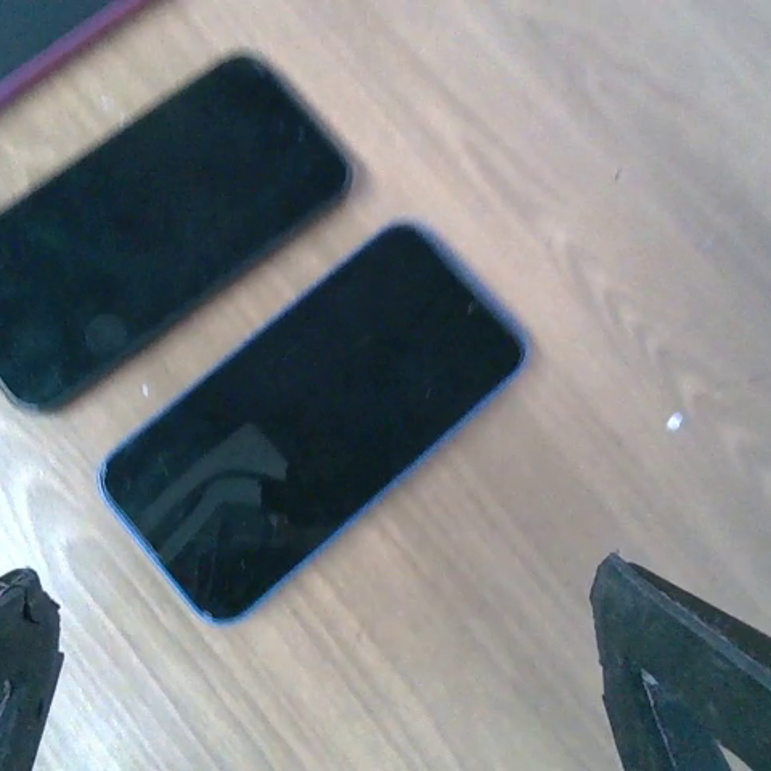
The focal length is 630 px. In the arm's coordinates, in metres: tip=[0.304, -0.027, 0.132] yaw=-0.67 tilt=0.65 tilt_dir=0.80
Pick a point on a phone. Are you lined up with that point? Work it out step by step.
Phone: at (342, 394)
Where the gripper would land if it went straight down: (300, 551)
Offset right in the image: about 0.015 m
Offset up in the image: about 0.053 m
Image right, in the arm's axes = (cos(yaw), sin(yaw)) = (cos(-0.67), sin(-0.67)) = (0.784, -0.621)
Image up, in the arm's axes = (-sin(yaw), cos(yaw)) = (0.621, 0.784)
Move = offset right * image right + offset up * image up = 0.015 * (0.784, -0.621) + 0.053 * (0.621, 0.784) = (0.045, 0.032) m
Target = tip + move = (0.304, -0.027) + (0.045, 0.032) = (0.349, 0.005) m
Distance to move = sqrt(0.045^2 + 0.032^2) = 0.055 m
Lined up (within 0.02 m)? 0.055 >= 0.02, so no
